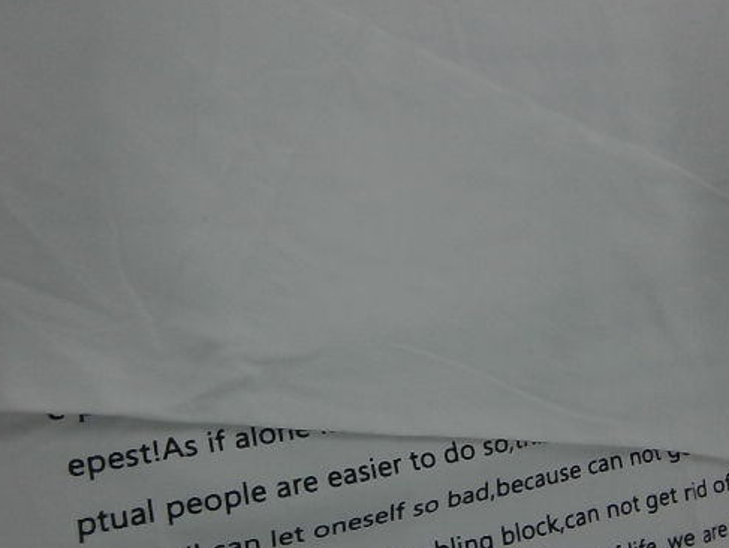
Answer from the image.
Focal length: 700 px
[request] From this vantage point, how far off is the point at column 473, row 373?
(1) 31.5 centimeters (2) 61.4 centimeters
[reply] 1
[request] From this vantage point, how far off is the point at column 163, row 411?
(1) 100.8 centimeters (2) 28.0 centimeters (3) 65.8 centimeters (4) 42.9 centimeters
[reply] 2
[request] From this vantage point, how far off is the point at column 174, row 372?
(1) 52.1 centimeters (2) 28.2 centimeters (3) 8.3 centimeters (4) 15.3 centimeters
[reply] 2
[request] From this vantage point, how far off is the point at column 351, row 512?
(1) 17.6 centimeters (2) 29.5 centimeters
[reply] 2
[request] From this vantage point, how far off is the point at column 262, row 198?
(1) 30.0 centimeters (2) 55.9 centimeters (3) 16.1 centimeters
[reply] 1
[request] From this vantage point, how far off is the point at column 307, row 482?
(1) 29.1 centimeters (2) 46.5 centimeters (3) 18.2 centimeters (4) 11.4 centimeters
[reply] 1
